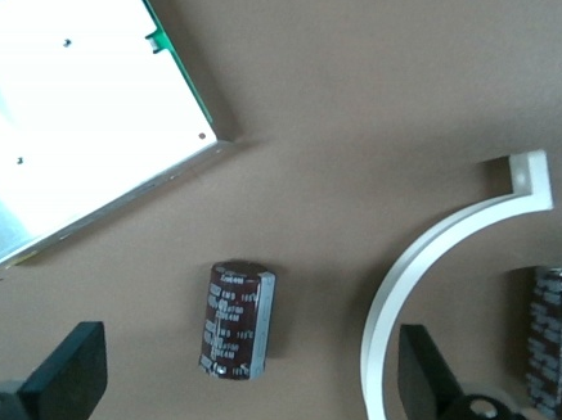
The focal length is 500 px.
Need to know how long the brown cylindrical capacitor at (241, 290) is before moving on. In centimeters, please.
5.0
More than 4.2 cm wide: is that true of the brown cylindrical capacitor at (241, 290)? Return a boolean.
False
